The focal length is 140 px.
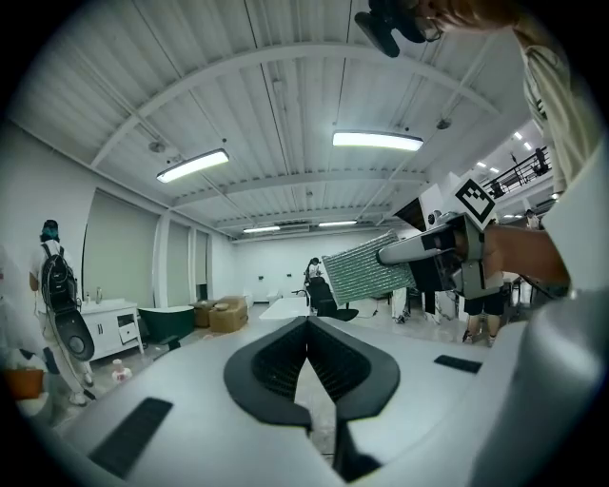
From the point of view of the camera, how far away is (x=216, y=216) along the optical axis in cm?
383.1

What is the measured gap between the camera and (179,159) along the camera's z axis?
137.0 cm

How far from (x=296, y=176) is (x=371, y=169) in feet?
4.697

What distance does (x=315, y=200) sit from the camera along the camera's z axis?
11.702 feet

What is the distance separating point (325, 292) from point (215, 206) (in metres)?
3.301

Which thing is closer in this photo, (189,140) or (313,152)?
(189,140)

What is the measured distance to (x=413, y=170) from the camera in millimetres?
2368

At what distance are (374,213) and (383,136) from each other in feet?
9.886

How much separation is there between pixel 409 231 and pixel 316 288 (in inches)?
179.65

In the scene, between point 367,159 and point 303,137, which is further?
point 367,159

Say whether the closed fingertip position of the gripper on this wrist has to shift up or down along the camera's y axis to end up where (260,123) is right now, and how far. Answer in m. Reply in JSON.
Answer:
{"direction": "up", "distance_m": 1.484}

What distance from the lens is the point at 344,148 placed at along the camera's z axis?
189.3 cm

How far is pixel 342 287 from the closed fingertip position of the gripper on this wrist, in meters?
0.123

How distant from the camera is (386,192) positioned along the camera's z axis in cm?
322.7

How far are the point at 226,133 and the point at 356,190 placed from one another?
9.311 feet

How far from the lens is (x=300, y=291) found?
4705mm

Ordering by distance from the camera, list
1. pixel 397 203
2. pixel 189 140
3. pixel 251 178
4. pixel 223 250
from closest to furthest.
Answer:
pixel 189 140
pixel 251 178
pixel 397 203
pixel 223 250

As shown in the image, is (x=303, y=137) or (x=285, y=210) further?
(x=285, y=210)

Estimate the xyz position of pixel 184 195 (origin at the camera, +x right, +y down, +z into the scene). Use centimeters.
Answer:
(-257.7, -105.0, 249.4)

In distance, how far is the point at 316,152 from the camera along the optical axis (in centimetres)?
196.0

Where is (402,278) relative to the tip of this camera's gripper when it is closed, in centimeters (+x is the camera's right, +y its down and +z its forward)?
(13.5, -0.3, 7.1)

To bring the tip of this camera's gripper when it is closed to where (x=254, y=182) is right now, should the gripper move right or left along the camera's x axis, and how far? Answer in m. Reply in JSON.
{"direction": "left", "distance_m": 0.911}

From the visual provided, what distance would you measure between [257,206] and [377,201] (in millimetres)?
3308

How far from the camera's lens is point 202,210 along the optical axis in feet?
10.909

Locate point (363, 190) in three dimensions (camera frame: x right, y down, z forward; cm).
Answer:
(143.3, -127.6, 317.7)

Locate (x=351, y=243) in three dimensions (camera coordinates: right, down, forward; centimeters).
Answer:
(186.3, 0.8, 535.9)

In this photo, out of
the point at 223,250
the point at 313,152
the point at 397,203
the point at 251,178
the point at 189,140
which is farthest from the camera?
the point at 223,250
